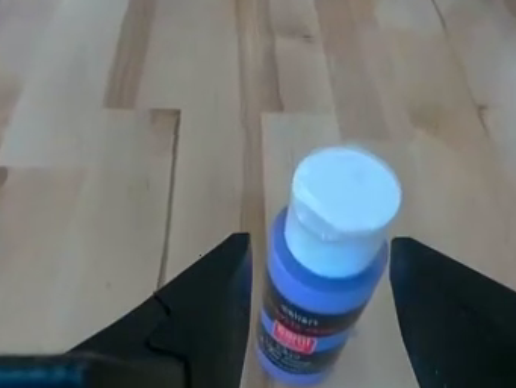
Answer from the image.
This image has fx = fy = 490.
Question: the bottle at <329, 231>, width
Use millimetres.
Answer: 30

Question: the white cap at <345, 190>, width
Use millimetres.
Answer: 24

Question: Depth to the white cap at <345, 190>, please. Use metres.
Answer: 0.119

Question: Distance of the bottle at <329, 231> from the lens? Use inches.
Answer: 4.5

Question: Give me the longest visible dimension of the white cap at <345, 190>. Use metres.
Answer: 0.034

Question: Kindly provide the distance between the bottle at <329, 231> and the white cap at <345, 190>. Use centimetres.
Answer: 1.2

